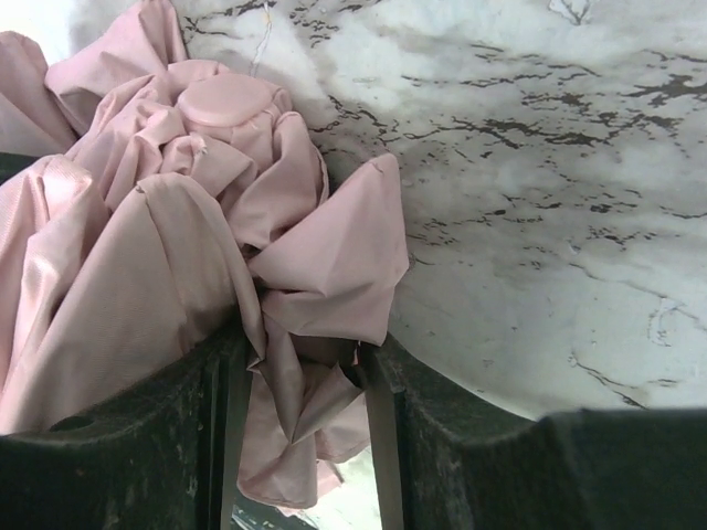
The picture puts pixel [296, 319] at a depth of 0.108 m.
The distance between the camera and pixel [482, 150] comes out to 0.101 m.
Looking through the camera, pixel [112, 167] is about 0.109 m away.
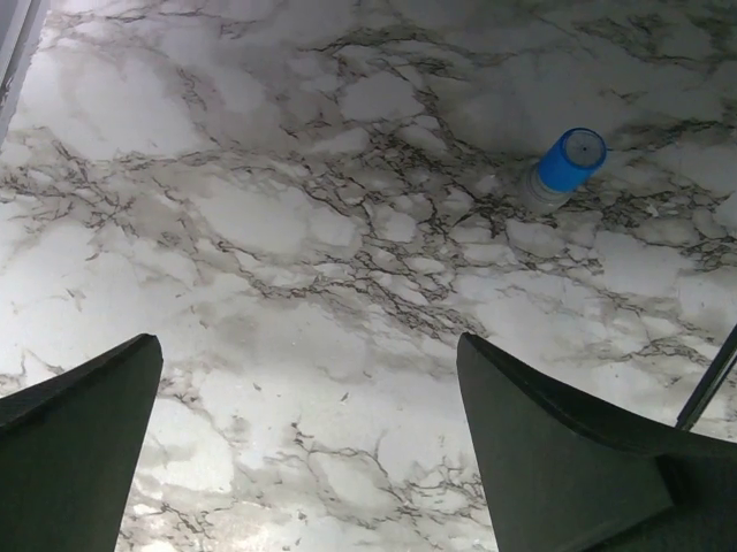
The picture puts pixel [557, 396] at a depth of 0.098 m.
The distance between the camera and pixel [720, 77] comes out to 0.378 m.
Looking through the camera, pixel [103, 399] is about 0.105 m away.
